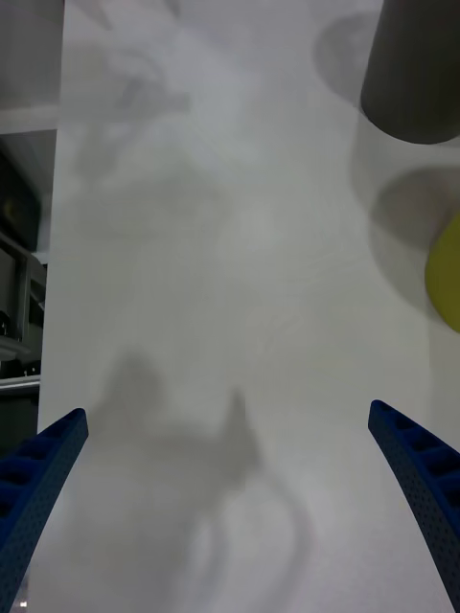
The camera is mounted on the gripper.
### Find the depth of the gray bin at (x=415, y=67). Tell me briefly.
About 41.4 cm.

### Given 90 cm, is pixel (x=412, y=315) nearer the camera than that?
yep

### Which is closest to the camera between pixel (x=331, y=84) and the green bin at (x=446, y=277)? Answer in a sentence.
Pretty sure it's the green bin at (x=446, y=277).

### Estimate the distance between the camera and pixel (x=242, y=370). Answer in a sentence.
It's about 38.6 cm away.

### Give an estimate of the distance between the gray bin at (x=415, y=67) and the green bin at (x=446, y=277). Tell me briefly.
Around 23.9 cm, point to point.

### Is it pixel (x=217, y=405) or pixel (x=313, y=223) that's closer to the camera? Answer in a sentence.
Pixel (x=217, y=405) is closer to the camera.

